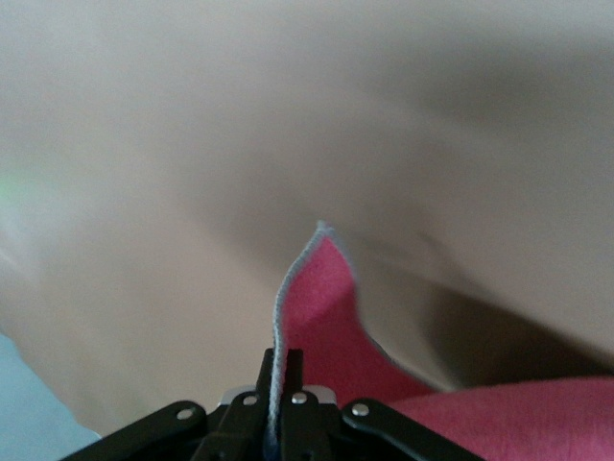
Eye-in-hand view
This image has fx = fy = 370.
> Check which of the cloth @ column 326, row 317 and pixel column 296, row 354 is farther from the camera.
the cloth @ column 326, row 317
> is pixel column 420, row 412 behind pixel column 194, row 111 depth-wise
no
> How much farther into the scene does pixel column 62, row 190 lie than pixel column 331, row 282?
The gap is 25.9 centimeters.
